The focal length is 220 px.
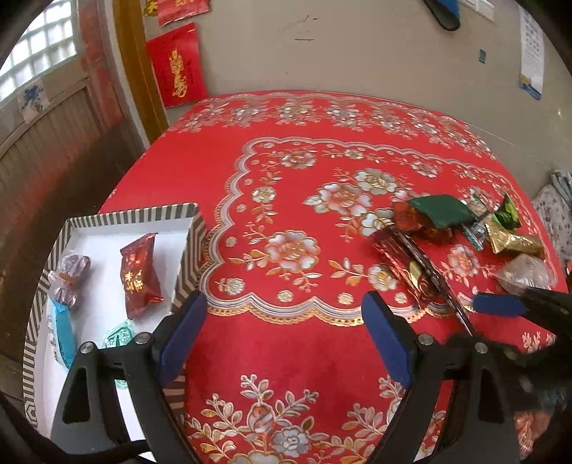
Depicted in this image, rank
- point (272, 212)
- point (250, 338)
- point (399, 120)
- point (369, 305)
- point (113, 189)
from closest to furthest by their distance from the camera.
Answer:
point (369, 305), point (250, 338), point (272, 212), point (399, 120), point (113, 189)

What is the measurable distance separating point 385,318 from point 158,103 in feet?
2.568

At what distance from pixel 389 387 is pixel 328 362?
5.5cm

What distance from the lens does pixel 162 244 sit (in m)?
0.206

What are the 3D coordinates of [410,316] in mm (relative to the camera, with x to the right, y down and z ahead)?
(109, 69, 156)

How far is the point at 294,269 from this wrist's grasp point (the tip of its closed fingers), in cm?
6.0

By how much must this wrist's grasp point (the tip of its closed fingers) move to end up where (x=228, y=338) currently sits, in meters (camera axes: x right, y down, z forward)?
(-0.042, 0.045, 0.023)

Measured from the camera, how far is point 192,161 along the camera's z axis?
30.4 cm

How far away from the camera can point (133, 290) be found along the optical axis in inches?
5.87

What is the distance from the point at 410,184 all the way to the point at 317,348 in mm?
240

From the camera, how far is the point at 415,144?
1.076ft

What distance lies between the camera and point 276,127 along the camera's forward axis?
35.6 centimetres

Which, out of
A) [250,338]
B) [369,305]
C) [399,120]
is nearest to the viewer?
[369,305]

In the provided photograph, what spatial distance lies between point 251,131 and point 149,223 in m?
0.240

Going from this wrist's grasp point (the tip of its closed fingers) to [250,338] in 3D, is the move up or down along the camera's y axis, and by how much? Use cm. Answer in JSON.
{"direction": "down", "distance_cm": 4.4}

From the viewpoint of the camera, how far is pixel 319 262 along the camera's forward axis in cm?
19.2

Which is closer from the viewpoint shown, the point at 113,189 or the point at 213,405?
the point at 213,405

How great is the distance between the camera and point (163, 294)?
17.3 centimetres

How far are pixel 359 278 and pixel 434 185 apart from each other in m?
0.202

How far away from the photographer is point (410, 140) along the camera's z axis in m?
0.335

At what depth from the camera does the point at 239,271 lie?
0.190 metres

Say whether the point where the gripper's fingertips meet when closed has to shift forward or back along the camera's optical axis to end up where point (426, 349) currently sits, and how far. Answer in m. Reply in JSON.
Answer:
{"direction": "back", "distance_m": 0.068}

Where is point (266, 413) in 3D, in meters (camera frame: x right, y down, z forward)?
(-0.012, 0.126, 0.117)

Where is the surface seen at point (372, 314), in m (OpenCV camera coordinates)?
(0.045, 0.040, 0.099)

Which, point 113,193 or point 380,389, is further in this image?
point 113,193

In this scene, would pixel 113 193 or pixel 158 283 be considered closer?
pixel 158 283

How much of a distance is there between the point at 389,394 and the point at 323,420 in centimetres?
5.3
